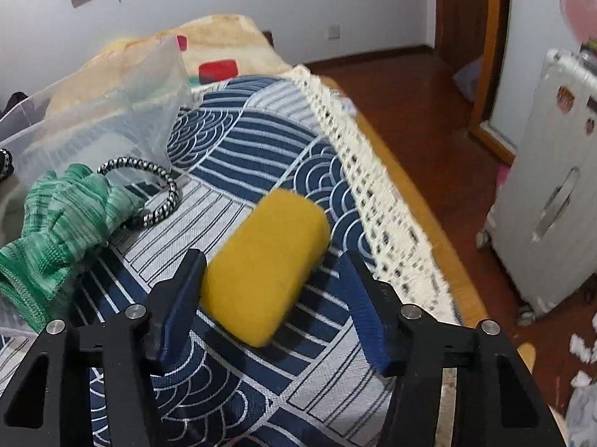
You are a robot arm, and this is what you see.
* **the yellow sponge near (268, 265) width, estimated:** 3.7 centimeters
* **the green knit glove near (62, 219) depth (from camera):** 12.1 centimeters
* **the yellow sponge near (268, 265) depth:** 11.0 centimeters
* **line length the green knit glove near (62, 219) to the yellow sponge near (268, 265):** 11.1 centimeters
